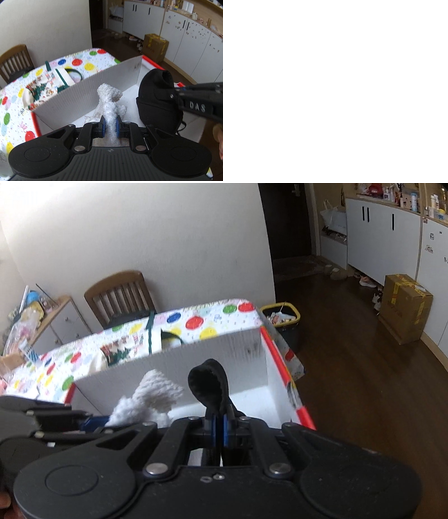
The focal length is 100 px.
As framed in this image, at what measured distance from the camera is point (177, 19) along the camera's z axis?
1.04m

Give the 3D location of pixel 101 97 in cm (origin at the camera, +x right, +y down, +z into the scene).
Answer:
(-1.5, 0.8, 17.1)

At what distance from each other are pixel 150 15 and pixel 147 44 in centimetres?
60.5

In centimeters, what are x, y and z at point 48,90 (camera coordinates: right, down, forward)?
(-19.0, -0.8, 27.8)

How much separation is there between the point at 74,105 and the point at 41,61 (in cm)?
105.3

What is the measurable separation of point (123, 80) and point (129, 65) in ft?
0.14

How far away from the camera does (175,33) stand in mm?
1225

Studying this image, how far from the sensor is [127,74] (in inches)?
10.26

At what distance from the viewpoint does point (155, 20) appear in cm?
137.6

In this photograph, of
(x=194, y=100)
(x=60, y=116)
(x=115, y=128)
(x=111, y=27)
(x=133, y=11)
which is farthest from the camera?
(x=111, y=27)

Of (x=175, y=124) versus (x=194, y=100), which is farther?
(x=175, y=124)

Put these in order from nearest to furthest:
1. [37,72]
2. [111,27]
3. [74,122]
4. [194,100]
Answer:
[194,100], [74,122], [37,72], [111,27]

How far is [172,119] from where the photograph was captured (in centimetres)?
15.0

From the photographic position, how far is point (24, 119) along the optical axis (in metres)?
0.23

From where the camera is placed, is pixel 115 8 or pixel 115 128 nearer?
pixel 115 128

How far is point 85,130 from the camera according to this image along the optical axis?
8.5 cm

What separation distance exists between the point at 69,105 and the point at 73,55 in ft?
1.04

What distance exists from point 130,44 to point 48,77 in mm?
2177

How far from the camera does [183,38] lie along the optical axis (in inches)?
45.17

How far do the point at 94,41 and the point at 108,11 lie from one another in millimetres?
1062

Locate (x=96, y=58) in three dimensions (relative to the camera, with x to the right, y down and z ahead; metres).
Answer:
(-0.059, -0.140, 0.412)

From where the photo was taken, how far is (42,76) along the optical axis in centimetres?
29.8

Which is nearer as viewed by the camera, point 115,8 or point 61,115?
point 61,115
